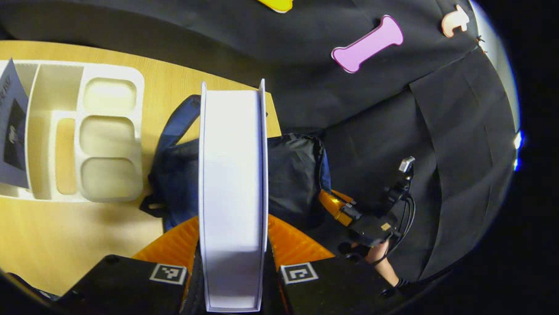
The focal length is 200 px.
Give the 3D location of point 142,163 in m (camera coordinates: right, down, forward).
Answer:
(-0.303, 0.024, 0.363)

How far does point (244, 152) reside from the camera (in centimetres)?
10.5

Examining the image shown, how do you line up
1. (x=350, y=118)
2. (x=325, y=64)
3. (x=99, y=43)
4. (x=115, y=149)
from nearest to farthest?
1. (x=115, y=149)
2. (x=99, y=43)
3. (x=325, y=64)
4. (x=350, y=118)

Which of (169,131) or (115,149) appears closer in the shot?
(115,149)

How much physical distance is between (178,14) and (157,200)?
0.485 metres

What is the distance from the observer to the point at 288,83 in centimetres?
73.1

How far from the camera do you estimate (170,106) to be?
0.448 m

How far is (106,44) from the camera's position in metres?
0.256

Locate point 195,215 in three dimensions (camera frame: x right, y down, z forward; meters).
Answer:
(-0.189, 0.160, 0.411)

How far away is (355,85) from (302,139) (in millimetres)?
563

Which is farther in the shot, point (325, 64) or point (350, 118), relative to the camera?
point (350, 118)

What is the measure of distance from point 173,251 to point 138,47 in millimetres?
537

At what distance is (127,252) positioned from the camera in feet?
0.922

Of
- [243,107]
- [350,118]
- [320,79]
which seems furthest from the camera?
[350,118]

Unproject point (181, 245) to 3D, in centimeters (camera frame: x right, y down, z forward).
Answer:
(-5.2, 6.0, 9.2)

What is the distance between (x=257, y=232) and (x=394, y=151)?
35.86 inches

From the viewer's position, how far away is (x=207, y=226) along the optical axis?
0.322 ft

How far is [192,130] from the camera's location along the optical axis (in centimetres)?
48.2

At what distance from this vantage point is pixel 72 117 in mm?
219

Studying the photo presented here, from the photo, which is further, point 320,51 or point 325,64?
point 325,64

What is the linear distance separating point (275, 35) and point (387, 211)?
53.7cm

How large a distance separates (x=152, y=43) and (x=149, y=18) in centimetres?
9.7

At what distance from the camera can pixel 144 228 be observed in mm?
332
